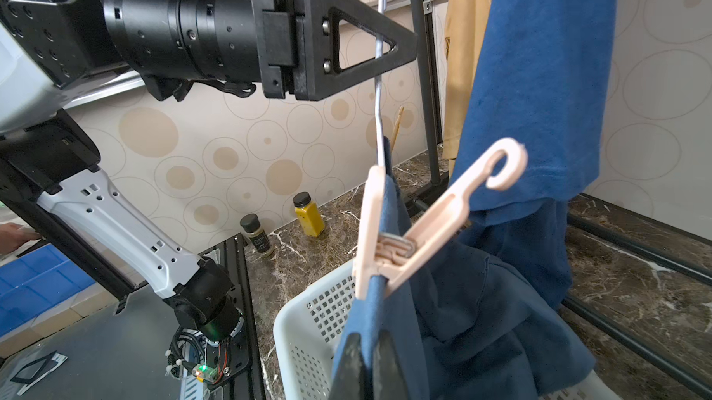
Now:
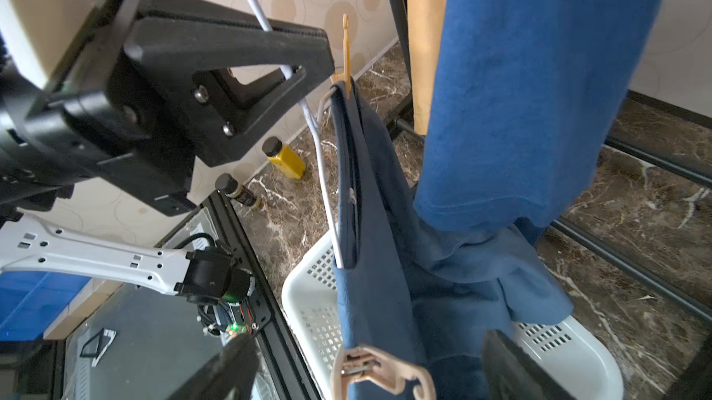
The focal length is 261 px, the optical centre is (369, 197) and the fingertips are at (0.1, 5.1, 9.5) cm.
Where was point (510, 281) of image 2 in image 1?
[527, 333]
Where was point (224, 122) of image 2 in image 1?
[328, 57]
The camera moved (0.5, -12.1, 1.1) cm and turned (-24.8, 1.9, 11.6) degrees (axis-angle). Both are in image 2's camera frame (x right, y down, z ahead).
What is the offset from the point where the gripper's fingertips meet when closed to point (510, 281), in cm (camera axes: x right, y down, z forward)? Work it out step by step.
Same point in image 1: (527, 333)
Lens distortion: small
Without the rotation = (527, 333) rotated by (24.8, -1.9, -11.6) degrees = (513, 180)
Disparity in y = 180 - 281 = -101 px
Pixels from centre = 180 - 197 = -17 px
Depth = (focal length · move down - pixels from centre · move ahead) / disparity = (261 · (-12.1) - (-17) · 1.1) / (-101) = (-3158.1 - (-18.7)) / (-101) = -3139.4 / (-101) = 31.1 cm
Right of the camera ≈ 16.9 cm
Down from the camera ≈ 9.4 cm
Offset = (right, down, depth) - fingertips = (16.9, 9.4, 31.1) - (0.1, 5.1, 9.5) = (16.8, 4.3, 21.6) cm
Between the fingers? no
